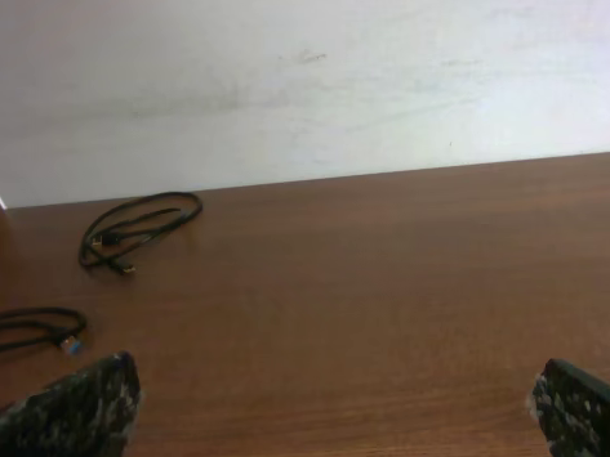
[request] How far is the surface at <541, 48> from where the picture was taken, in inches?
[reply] About 20.3 in.
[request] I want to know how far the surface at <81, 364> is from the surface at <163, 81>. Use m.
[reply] About 0.387 m.
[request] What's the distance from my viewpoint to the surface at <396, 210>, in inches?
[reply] About 20.2 in.
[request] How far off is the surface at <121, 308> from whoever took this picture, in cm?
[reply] About 42.7 cm.
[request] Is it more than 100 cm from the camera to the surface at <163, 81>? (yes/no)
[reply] No.
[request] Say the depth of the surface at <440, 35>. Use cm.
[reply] About 52.3 cm.
